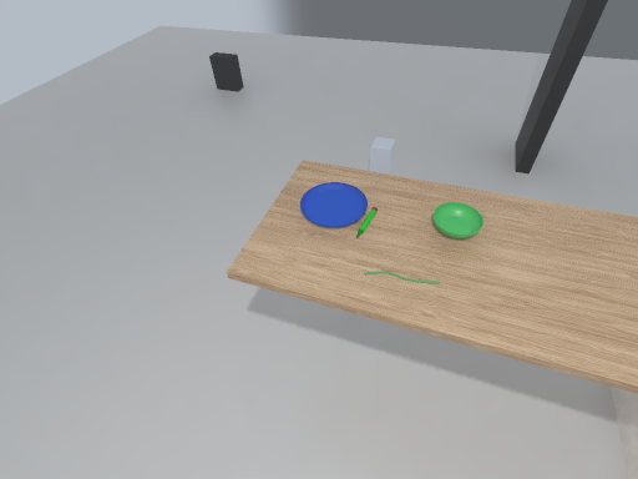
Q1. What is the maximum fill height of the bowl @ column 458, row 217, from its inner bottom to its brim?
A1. 3.4 centimeters

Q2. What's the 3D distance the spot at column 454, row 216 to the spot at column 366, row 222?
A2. 26.9 centimeters

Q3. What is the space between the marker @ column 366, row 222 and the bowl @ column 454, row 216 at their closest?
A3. 16.7 centimeters

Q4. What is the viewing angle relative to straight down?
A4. 44 degrees

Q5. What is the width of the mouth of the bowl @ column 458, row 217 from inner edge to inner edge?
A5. 13.5 centimeters

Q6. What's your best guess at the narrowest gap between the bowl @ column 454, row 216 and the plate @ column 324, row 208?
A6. 19.7 centimeters

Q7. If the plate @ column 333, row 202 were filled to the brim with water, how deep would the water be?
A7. 1.7 centimeters

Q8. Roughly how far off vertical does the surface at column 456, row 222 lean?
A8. 89 degrees

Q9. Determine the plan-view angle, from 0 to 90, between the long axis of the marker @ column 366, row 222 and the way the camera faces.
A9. 31 degrees

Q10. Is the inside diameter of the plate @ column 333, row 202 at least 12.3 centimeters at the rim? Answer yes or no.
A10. yes

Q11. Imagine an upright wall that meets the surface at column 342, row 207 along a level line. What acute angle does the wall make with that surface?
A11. 90 degrees

